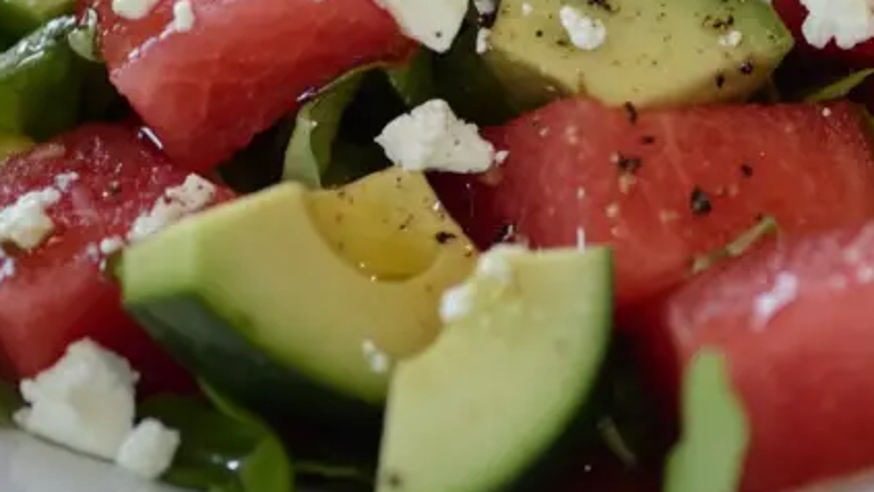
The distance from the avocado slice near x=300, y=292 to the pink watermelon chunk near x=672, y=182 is three centimetres.
